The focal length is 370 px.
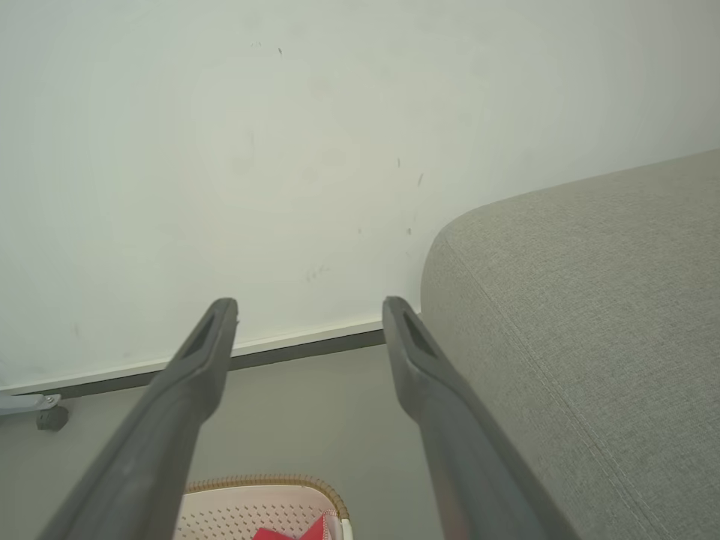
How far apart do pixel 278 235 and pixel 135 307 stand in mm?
360

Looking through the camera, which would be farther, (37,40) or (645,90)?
(645,90)

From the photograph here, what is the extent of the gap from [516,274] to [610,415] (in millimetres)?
165

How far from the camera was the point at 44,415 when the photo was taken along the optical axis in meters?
0.719

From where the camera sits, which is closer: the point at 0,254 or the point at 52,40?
the point at 52,40

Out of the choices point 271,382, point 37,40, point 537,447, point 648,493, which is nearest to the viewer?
point 648,493

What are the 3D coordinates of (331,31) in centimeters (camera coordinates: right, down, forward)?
(-4.2, -34.5, 54.9)

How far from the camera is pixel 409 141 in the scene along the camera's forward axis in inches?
24.58

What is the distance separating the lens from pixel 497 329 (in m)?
0.352

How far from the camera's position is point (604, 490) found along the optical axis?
21.8 cm

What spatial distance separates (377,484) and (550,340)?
386 millimetres

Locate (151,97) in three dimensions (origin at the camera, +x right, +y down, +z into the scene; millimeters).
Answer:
(-329, -275, 567)

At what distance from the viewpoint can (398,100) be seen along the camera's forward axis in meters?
0.596

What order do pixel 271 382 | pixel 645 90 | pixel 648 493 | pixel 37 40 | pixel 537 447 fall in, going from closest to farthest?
pixel 648 493
pixel 537 447
pixel 37 40
pixel 645 90
pixel 271 382

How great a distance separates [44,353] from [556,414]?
3.349 feet

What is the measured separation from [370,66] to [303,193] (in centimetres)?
21.8

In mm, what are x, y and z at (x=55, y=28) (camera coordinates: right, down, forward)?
(-454, -366, 513)

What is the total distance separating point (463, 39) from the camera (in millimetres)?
565

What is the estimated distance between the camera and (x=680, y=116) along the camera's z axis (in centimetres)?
63.0

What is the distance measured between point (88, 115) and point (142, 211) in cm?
17.0

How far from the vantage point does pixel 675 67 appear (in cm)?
59.7

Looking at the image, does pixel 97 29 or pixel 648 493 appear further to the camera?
pixel 97 29

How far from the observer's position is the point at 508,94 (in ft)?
1.978
